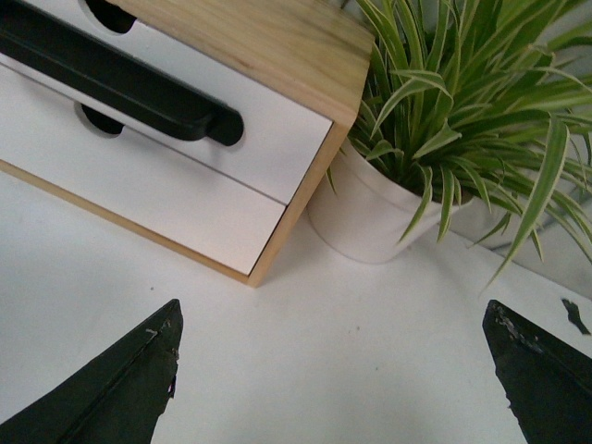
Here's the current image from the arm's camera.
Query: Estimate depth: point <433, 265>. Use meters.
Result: 0.537 meters
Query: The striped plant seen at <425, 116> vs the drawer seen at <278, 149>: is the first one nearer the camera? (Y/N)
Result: N
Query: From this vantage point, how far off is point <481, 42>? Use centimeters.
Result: 30.2 centimeters
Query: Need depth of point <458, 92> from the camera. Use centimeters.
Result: 31.1 centimeters
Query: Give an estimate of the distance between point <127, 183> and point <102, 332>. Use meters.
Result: 0.126 meters
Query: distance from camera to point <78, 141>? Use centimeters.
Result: 30.2 centimeters
